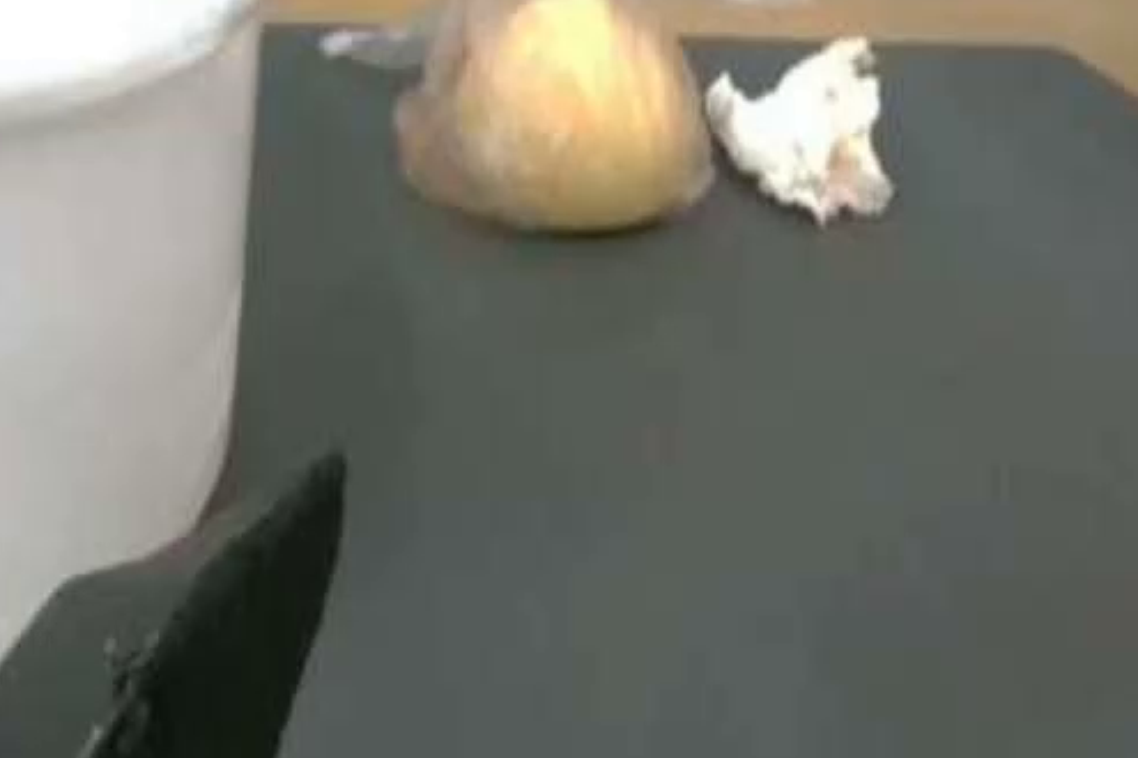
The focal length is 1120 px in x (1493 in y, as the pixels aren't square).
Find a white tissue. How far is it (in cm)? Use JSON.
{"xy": [801, 136], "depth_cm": 39.0}
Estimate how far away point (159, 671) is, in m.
0.09
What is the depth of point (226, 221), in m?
0.21
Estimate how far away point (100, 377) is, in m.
0.18
